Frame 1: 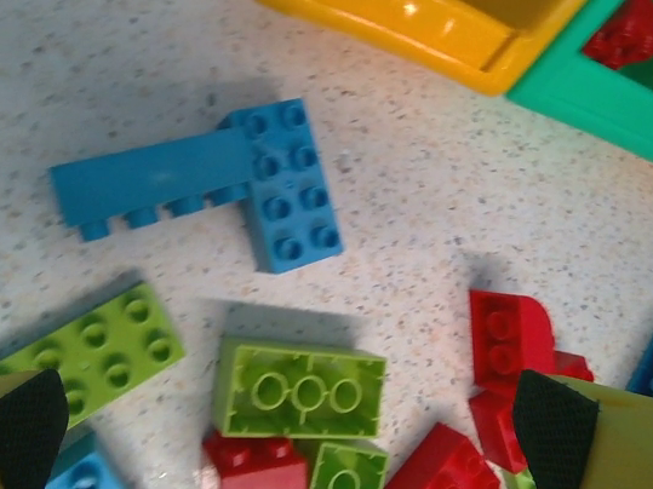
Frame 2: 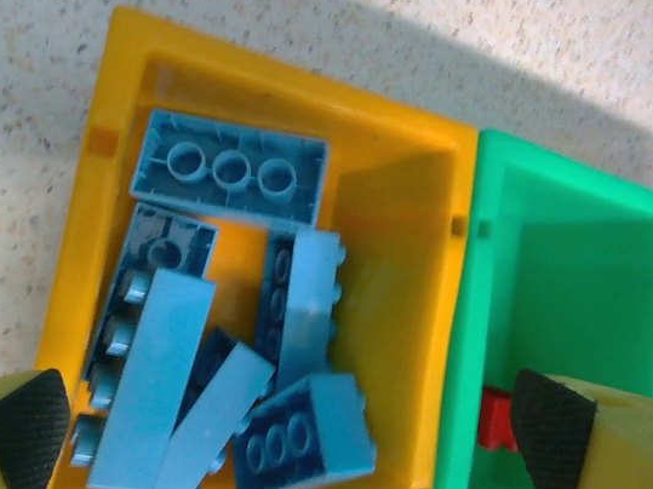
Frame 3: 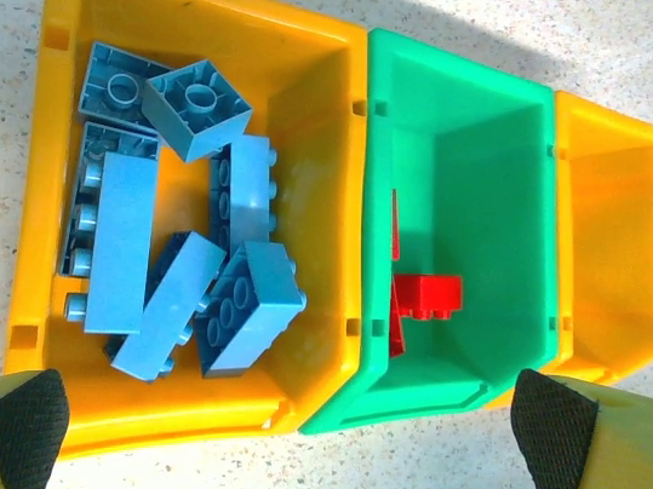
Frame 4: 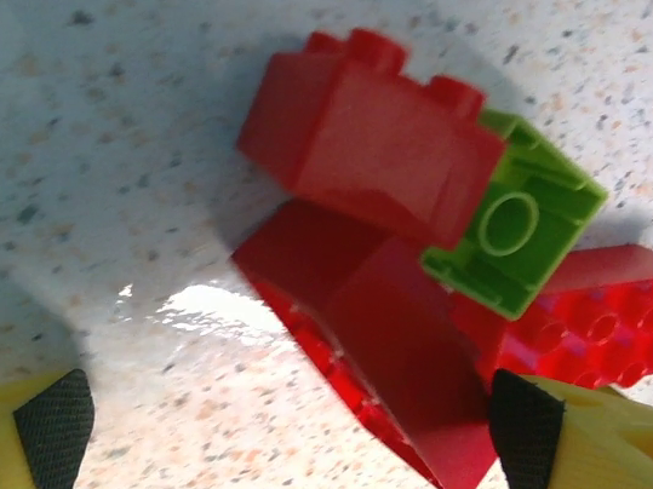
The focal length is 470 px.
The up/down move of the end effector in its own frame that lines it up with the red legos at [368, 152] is 5.2 centimetres up.
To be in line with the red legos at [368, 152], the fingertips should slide 1.1 centimetres right.
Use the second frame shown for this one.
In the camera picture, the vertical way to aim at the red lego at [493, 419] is down.
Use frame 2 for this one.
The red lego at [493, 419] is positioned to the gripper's right.
